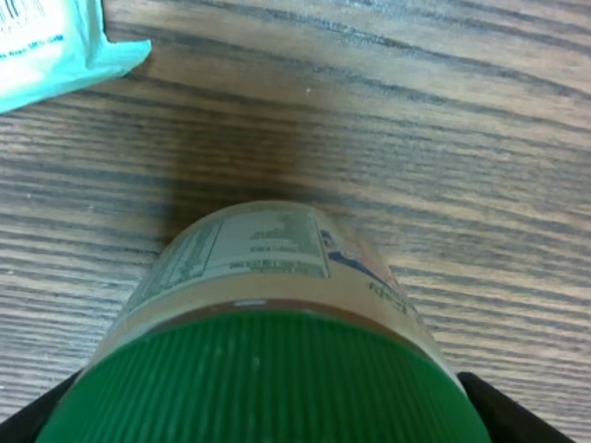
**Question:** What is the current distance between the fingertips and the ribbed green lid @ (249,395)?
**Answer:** about 4.4 centimetres

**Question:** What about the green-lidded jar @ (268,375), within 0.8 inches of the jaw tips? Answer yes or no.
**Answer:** no

